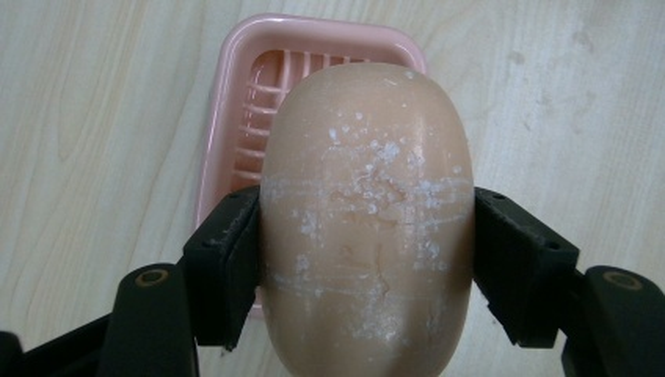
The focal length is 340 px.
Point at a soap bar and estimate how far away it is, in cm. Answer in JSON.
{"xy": [367, 181], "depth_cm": 7.4}
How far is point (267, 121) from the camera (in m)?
0.153
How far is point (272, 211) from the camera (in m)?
0.080
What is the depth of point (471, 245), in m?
0.084
